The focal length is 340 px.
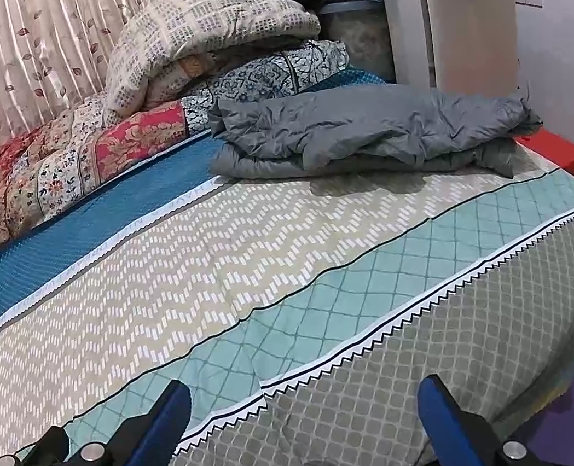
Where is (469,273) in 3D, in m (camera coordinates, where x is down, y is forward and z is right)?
(0.031, 0.270, 0.164)

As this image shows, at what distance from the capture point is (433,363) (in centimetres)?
21.6

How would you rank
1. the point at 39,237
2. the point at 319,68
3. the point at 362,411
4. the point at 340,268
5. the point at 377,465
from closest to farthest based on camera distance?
the point at 377,465 < the point at 362,411 < the point at 340,268 < the point at 39,237 < the point at 319,68

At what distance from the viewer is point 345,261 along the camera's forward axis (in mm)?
331

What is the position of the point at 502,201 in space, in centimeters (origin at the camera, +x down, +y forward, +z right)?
(-4.8, 33.9, 25.2)

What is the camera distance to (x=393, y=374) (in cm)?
22.2

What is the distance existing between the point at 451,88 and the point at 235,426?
2.883 feet

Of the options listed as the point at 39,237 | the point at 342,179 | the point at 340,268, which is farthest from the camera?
the point at 39,237

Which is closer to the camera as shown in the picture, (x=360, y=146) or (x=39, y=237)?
(x=360, y=146)

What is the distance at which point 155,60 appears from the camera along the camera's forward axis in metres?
0.713

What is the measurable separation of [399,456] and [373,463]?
18mm

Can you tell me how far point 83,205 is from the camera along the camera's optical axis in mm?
697

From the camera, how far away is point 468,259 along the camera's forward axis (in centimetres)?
28.4

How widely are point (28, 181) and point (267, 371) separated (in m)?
0.820

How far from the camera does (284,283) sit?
0.331m

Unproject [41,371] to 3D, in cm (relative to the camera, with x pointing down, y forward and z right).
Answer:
(16.7, 33.8, -33.9)

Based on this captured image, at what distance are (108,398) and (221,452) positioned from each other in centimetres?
15.4

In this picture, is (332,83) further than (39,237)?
Yes

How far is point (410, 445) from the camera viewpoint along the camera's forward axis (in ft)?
0.584

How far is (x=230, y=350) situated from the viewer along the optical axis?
0.281 metres

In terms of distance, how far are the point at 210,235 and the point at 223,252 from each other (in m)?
0.052

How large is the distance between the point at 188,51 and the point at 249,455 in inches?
33.33

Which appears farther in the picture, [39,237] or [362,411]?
[39,237]
